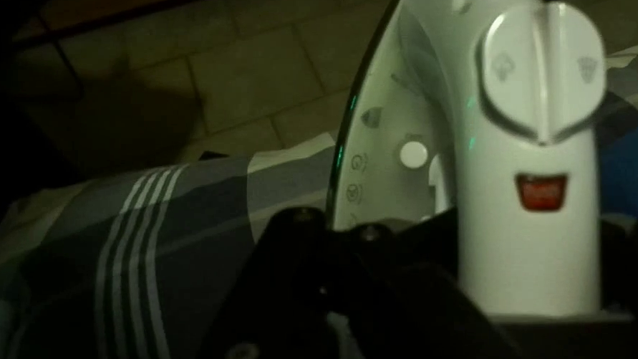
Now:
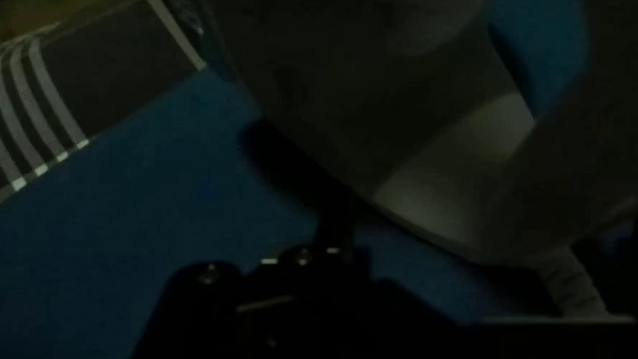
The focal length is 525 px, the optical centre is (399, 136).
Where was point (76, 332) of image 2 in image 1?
out of view
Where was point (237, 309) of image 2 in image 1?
on the gripper
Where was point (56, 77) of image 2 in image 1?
[165, 293]
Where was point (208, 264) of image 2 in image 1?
on the gripper
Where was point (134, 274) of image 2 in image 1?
out of view
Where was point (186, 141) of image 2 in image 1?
out of view
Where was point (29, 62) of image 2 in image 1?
[147, 269]
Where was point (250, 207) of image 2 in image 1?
out of view
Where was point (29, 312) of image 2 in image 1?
out of view
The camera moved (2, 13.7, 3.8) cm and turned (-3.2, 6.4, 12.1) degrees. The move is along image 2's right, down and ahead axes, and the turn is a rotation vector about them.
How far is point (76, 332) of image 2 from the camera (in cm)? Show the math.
Match in image 1: out of view, so can't triangulate
Depth ~ 17.9 cm
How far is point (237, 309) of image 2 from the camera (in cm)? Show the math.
Match in image 1: it moves with the camera, so can't triangulate
Depth ~ 10.6 cm
